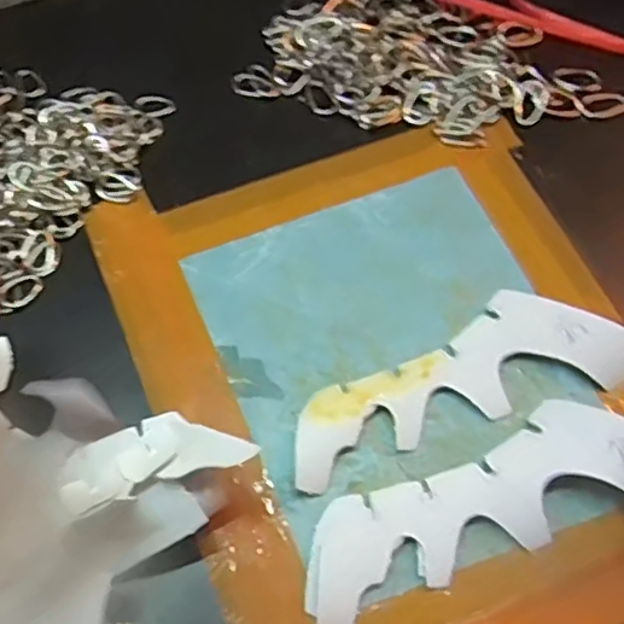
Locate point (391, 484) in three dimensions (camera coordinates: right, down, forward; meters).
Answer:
(0.046, 0.100, 0.402)

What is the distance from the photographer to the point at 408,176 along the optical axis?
51.5 cm

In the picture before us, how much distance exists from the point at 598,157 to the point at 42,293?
1.337 feet

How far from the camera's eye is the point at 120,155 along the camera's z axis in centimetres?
50.9

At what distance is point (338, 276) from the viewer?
18.61 inches

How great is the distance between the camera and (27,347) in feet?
1.443

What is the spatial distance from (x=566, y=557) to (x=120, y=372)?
0.284m

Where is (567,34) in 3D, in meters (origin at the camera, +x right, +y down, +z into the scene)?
(0.199, -0.216, 0.589)

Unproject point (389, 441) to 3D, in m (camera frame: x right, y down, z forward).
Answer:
(0.045, 0.077, 0.414)

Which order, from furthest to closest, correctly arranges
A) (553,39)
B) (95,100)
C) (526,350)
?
1. (553,39)
2. (95,100)
3. (526,350)

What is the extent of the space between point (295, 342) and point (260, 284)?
4.9cm

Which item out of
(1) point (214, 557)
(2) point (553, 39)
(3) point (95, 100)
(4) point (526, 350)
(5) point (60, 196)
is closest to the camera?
(1) point (214, 557)

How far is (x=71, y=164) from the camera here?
0.500 m

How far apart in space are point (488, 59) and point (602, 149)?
112 mm

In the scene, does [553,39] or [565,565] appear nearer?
[565,565]

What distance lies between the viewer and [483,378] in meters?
0.432

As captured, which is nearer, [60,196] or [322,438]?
[322,438]

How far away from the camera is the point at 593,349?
0.440 metres

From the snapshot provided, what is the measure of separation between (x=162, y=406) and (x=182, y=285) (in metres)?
0.087

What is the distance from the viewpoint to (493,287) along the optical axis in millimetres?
469

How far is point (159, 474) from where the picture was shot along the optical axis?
13.94 inches
